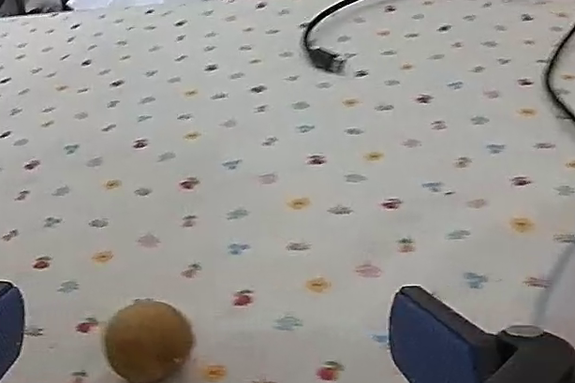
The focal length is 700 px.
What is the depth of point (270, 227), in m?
0.273
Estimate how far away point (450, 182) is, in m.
0.277
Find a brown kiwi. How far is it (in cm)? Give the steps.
Location: (150, 337)
Endpoints: (118, 312), (176, 370)
Size in the image = √((176 − 118)² + (370 − 312)²) = 82 px
Physical size ≈ 2.6 cm
Depth = focal length × physical size ÷ size in the image = 700 × 2.6 ÷ 82 = 22.2 cm
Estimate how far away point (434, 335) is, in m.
0.107
